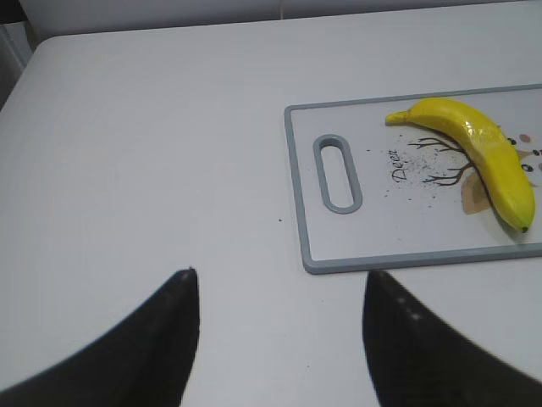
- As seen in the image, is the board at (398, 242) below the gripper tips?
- no
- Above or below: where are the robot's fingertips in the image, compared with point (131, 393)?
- above
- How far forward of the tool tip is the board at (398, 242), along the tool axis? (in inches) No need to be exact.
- 10 in
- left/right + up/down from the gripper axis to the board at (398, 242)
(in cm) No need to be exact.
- 11 cm right, 11 cm down
